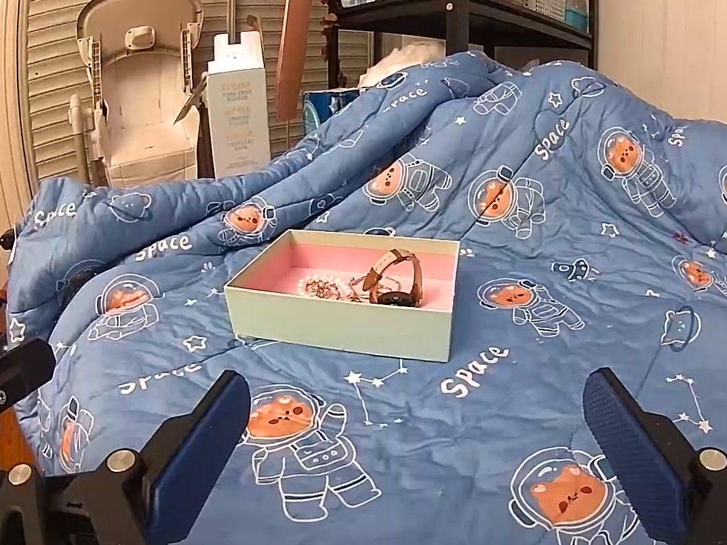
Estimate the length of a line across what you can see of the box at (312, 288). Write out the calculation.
Real size ≈ 22.2 cm
Edge pixels: (228, 281), (453, 302)
Size in pixels = √((453 − 228)² + (302 − 281)²) = 226 px
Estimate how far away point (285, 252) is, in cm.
46.1
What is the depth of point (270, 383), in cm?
29.6
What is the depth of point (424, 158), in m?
0.535
